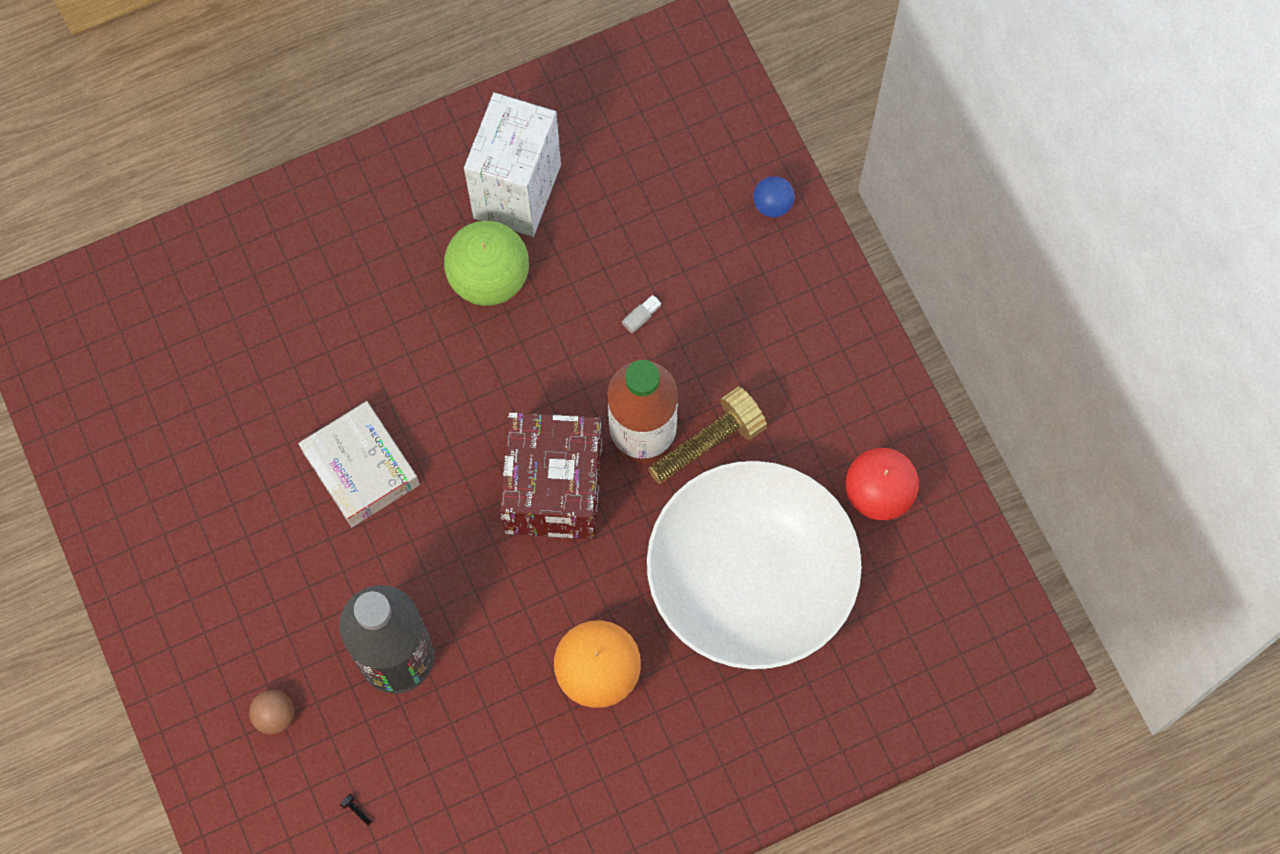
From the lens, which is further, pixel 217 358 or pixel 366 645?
pixel 217 358

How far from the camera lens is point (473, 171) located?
2.024m

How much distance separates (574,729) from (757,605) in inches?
7.99

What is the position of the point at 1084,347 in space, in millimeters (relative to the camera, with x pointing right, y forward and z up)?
(485, 2375, 87)

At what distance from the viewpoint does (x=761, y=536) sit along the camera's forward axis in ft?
6.658

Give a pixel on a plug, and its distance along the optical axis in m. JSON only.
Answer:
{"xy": [641, 314], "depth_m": 2.090}

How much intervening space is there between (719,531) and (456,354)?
1.008 feet

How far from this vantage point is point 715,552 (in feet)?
6.642

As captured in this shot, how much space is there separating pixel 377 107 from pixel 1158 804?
1392 mm

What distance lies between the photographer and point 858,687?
198.8 cm

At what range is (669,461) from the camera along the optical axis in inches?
79.66

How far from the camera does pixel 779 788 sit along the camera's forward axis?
6.431ft

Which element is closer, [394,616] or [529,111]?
[394,616]

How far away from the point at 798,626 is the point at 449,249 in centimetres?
48.4

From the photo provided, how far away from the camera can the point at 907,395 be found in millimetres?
2076

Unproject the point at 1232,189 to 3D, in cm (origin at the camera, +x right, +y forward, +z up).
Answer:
(50.6, 186.0, 20.3)

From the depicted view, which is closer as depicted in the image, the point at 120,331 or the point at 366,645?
the point at 366,645

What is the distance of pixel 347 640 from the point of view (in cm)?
186.4
